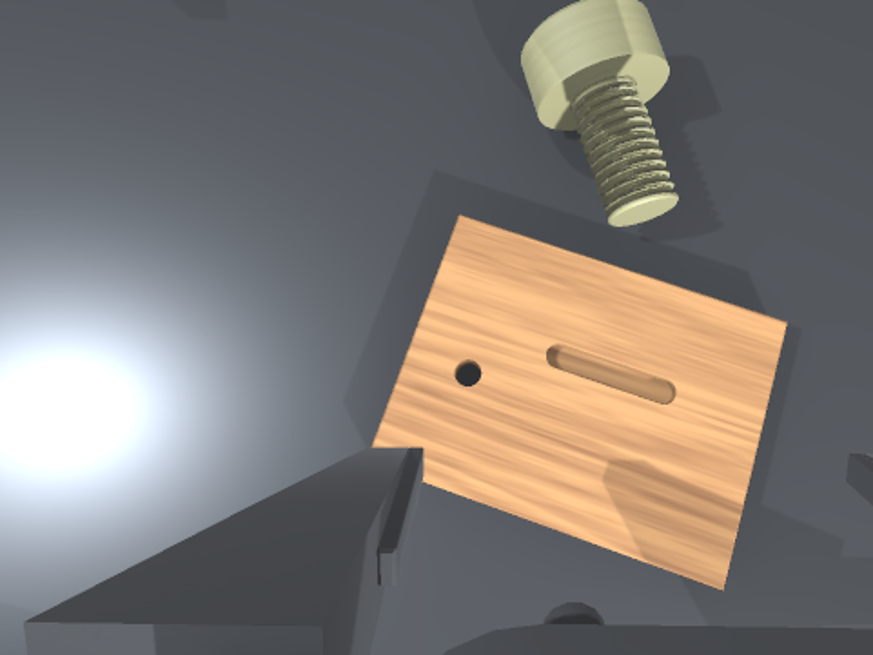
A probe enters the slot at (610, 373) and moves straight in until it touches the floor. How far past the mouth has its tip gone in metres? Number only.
0.004

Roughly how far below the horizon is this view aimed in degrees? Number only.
79

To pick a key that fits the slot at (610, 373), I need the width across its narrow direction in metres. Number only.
0.007

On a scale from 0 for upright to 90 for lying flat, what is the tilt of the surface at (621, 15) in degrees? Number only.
72

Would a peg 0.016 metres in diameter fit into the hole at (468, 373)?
Nope

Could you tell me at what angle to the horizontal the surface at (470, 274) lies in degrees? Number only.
0

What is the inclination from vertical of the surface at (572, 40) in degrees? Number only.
64

